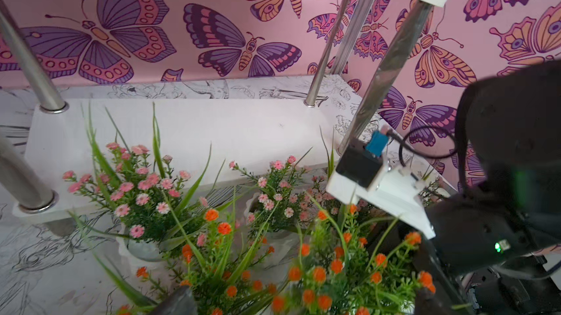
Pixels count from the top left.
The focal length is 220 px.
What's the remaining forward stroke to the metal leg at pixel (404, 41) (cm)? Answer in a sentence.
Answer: Ignoring sideways offset, the metal leg at pixel (404, 41) is ahead of the fingertips along the approach axis by 30.4 cm.
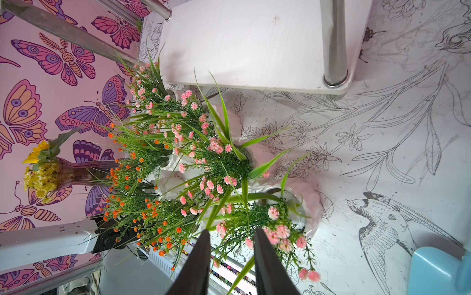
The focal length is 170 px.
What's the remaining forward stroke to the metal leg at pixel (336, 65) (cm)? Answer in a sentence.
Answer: Ignoring sideways offset, the metal leg at pixel (336, 65) is ahead of the fingertips along the approach axis by 14.1 cm.
